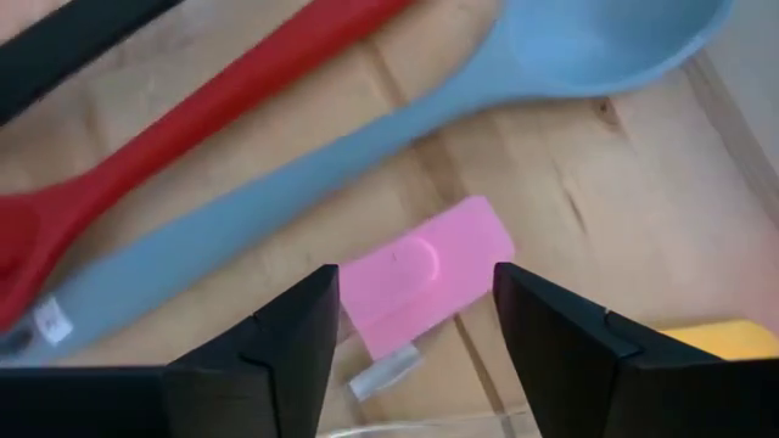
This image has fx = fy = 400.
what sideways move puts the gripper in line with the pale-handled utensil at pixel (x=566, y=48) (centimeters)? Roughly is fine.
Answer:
Maybe 5 cm to the right.
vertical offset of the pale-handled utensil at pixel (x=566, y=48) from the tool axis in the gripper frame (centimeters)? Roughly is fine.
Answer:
Move the gripper 6 cm up.
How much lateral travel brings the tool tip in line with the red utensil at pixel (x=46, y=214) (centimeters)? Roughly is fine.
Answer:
Approximately 12 cm to the left.
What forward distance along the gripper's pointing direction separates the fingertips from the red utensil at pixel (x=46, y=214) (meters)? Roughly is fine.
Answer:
Still 0.02 m.
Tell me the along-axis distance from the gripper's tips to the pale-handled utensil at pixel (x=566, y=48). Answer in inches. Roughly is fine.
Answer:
2 in along the approach axis.
